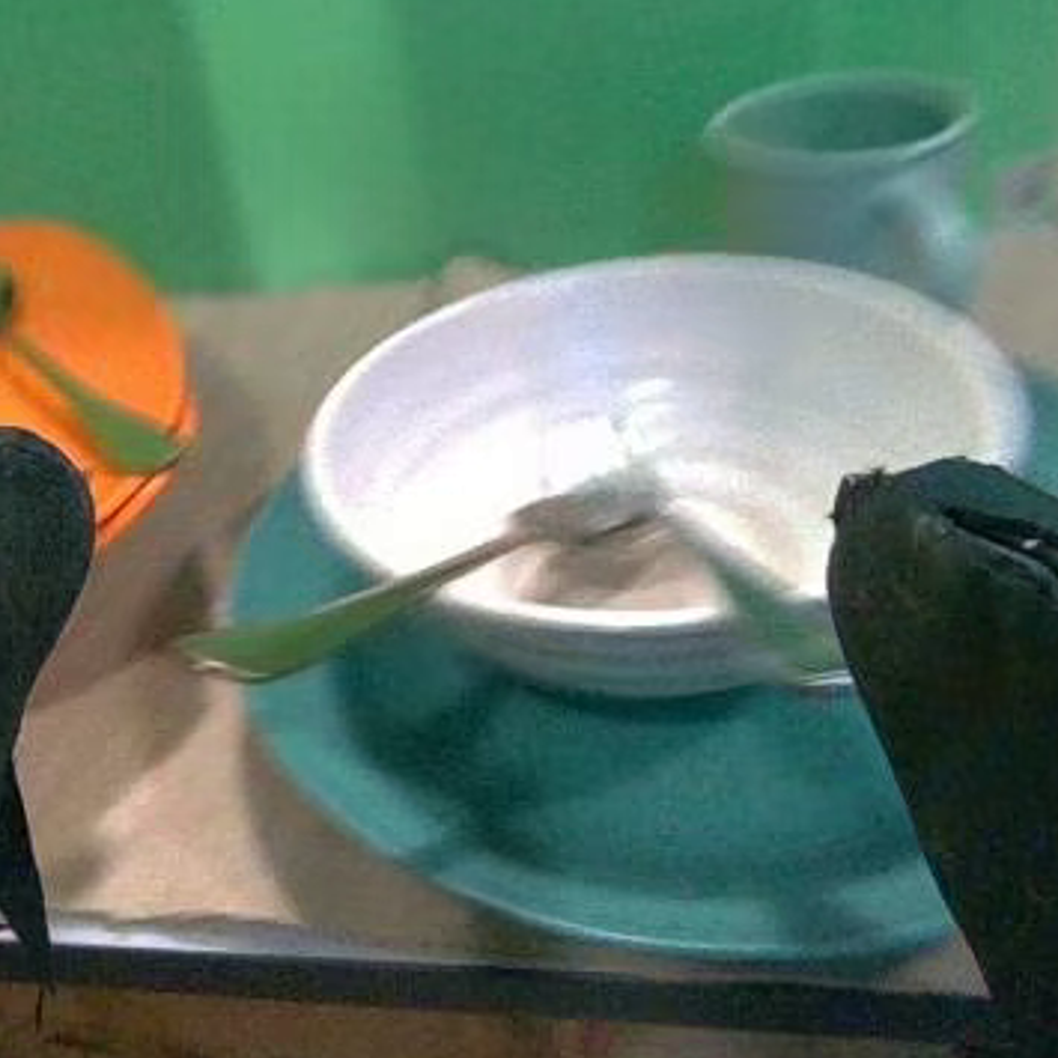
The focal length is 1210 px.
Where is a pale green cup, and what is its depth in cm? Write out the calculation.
Location: (853, 177)
Opposite edges: (707, 128), (966, 198)
Size in the image = sqrt((966 - 707)^2 + (198 - 128)^2) = 268 px
Physical size ≈ 8.5 cm
Depth = focal length * physical size / size in the image = 1210 * 8.5 / 268 = 38.4 cm
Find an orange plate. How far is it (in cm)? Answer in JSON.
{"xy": [84, 305], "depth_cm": 40.8}
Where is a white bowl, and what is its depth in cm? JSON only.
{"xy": [675, 433], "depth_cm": 34.3}
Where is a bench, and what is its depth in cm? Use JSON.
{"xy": [153, 803], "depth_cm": 29.5}
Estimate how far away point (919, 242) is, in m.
0.376
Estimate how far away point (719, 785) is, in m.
0.262
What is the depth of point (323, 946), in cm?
25.4
